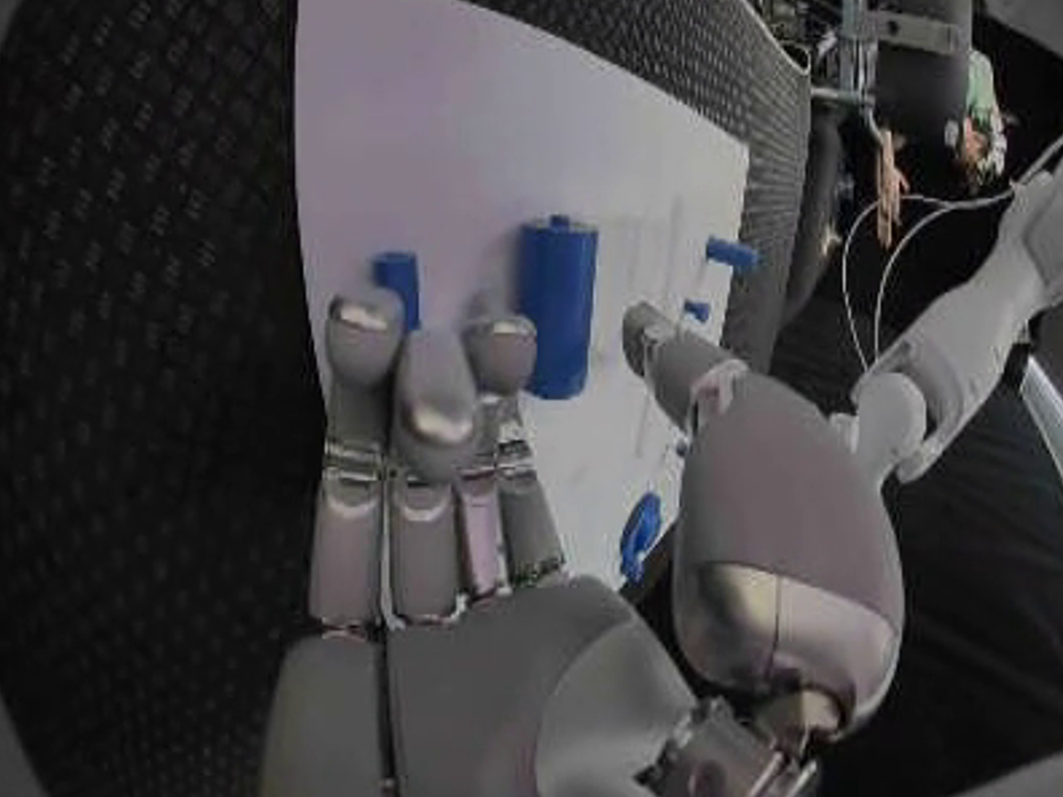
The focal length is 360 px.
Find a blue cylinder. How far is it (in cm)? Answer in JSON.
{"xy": [559, 253], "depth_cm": 13.8}
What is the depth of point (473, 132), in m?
0.123
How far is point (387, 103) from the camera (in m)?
0.097
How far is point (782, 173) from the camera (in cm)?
45.2
